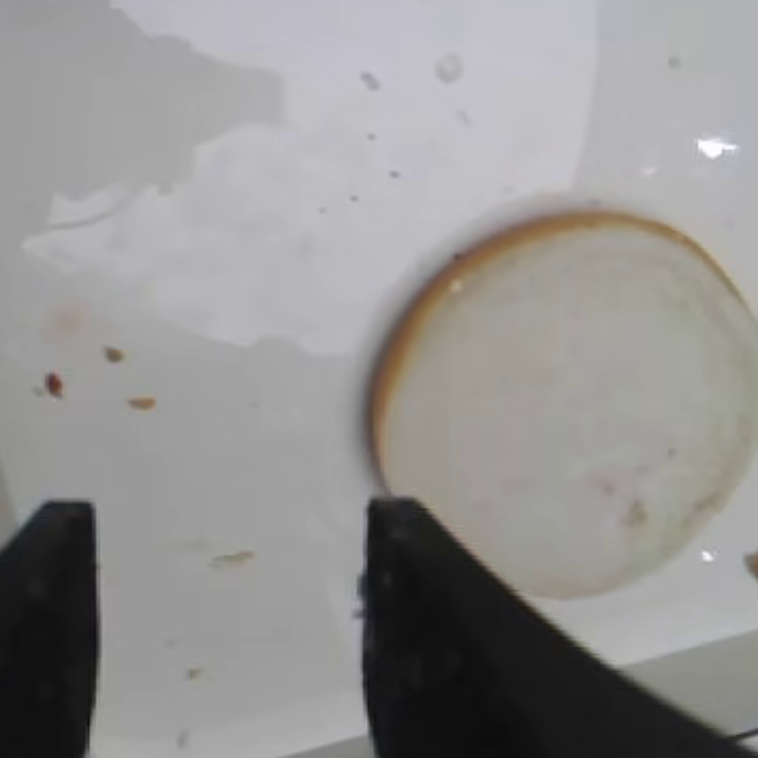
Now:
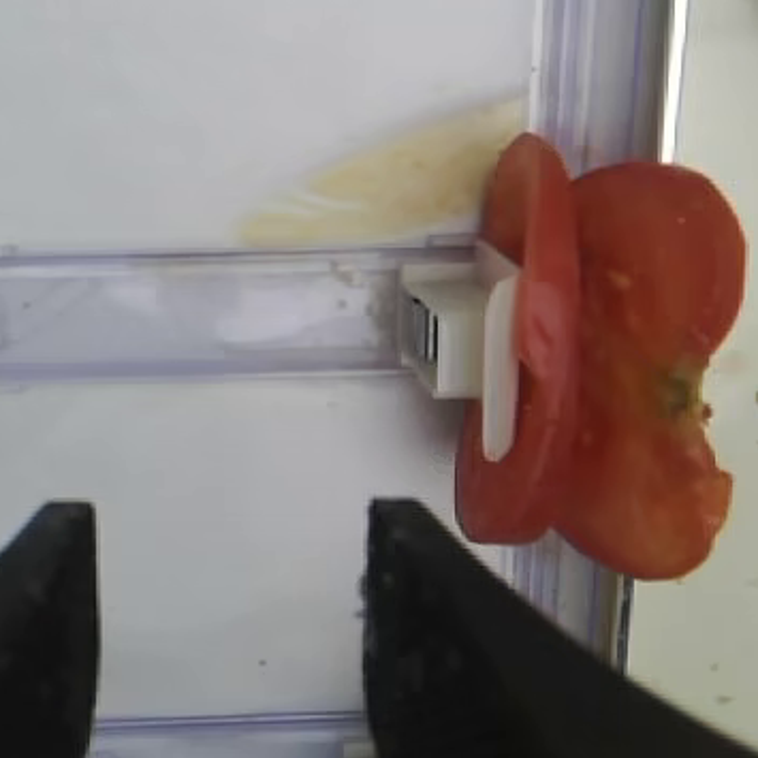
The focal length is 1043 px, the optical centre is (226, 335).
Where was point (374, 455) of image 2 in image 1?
out of view
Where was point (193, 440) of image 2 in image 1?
out of view
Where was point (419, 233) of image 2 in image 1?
out of view
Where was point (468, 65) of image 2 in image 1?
out of view
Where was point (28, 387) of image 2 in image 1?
out of view
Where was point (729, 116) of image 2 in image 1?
out of view
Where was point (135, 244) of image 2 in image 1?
out of view
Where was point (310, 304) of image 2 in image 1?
out of view
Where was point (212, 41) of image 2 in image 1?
out of view
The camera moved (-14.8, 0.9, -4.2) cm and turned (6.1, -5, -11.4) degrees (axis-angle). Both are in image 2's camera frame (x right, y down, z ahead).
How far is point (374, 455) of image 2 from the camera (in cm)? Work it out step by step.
In image 1: out of view, so can't triangulate
Estimated depth: about 28.2 cm
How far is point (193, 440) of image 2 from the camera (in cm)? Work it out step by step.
In image 1: out of view, so can't triangulate
Estimated depth: about 28.1 cm
